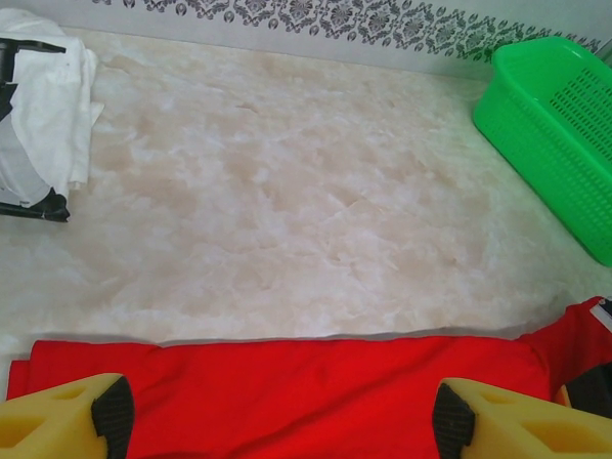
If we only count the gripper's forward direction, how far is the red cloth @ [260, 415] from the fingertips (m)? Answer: Looks like 0.160 m.
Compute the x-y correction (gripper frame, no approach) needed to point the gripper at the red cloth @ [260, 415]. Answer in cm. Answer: Go 1.7 cm left and 18.7 cm down.
